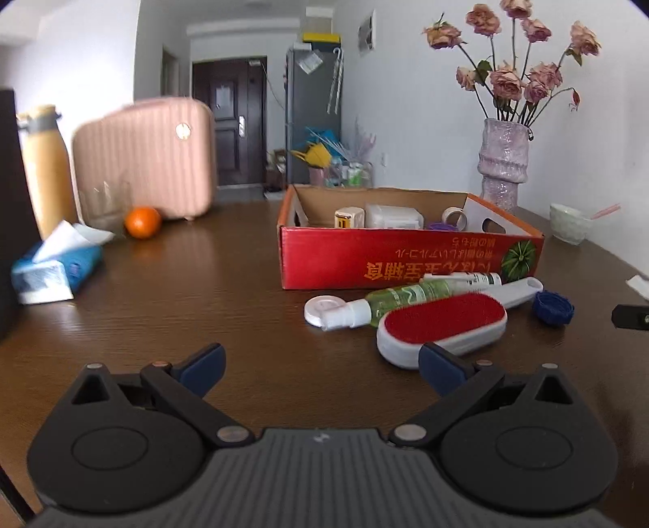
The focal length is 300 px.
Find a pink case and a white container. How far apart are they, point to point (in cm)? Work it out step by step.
Pink case: at (146, 159), depth ≈ 47.0 cm
White container: at (391, 216), depth ≈ 45.3 cm
Gap in the image plane ≈ 45.3 cm
Depth gap = 47.0 - 45.3 = 1.7 cm
Straight-line distance = sqrt(gap in the image plane^2 + depth gap^2) = sqrt(45.3^2 + 1.7^2) = 45.3 cm
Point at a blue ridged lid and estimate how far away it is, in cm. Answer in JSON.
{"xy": [553, 307], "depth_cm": 25.7}
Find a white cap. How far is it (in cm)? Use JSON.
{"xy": [352, 314], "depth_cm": 25.4}
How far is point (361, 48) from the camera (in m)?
2.031
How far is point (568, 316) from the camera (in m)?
0.242
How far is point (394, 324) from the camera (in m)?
0.228
